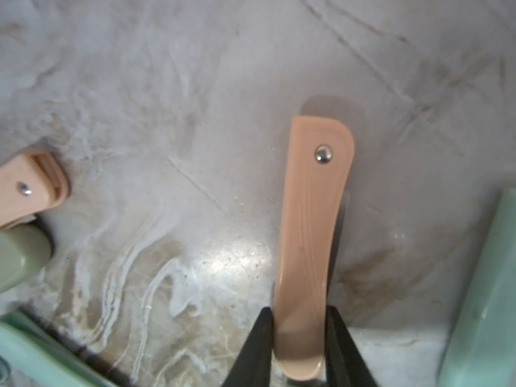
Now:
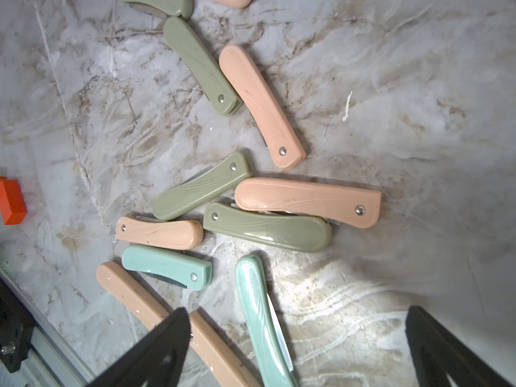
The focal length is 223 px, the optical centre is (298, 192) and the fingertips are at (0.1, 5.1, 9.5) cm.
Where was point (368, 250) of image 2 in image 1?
[92, 224]
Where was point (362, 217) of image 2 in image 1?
[35, 197]
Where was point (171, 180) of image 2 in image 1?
out of view
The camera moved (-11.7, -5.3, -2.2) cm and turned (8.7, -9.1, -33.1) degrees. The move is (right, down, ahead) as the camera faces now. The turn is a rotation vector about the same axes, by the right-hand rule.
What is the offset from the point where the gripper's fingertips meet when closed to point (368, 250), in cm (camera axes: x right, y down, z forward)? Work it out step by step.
Same point in image 1: (92, 224)
Lens distortion: small
With the camera's turn undone = (92, 224) rotated by (-8.7, 9.1, 33.1) degrees = (154, 156)
Shift in x = 154 − 368 = -214 px
Pixels from centre = 154 − 298 = -144 px
Depth = (focal length × move right − pixels from centre × move ahead) / shift = (223 × (-11.7) − (-144) × (-2.2)) / (-214) = (-2609.1 − 316.8) / (-214) = -2925.9 / (-214) = 13.7 cm
Right of the camera ≈ 4.3 cm
Down from the camera ≈ 3.3 cm
Offset = (right, down, depth) − fingertips = (4.3, 3.3, 13.7) − (0.1, 5.1, 9.5) = (4.2, -1.8, 4.2) cm
If I closed now, would that point be between the fingertips? no
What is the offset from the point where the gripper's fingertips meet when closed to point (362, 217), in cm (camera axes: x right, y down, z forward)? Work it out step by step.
Same point in image 1: (35, 197)
Lens distortion: small
With the camera's turn undone = (35, 197) rotated by (-8.7, 9.1, 33.1) degrees = (134, 114)
Shift in x = 134 − 362 = -228 px
Pixels from centre = 134 − 298 = -164 px
Depth = (focal length × move right − pixels from centre × move ahead) / shift = (223 × (-11.7) − (-164) × (-2.2)) / (-228) = (-2609.1 − 360.8) / (-228) = -2969.9 / (-228) = 13.0 cm
Right of the camera = (x − centre x) × depth / focal length = (362 − 298) × 13.0 / 223 = 3.7 cm
Down from the camera = (y − centre y) × depth / focal length = (217 − 192) × 13.0 / 223 = 1.5 cm
Offset = (right, down, depth) − fingertips = (3.7, 1.5, 13.0) − (0.1, 5.1, 9.5) = (3.6, -3.6, 3.5) cm
If I closed now, would that point be between the fingertips? no
